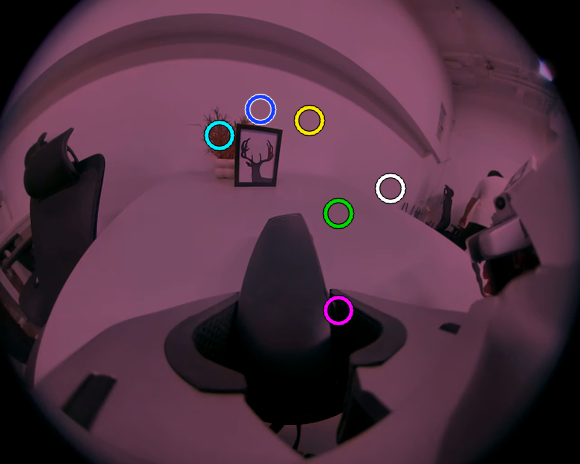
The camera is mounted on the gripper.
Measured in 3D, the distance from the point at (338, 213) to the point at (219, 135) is 0.49m.
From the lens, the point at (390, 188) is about 1.28m away.
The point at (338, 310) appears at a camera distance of 0.08m.
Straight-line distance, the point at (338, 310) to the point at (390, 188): 1.70m.
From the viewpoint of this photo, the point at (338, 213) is 0.35m away.
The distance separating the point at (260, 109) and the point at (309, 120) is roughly 0.27m.
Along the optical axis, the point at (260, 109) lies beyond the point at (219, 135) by 0.10m.
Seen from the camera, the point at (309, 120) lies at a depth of 0.62m.
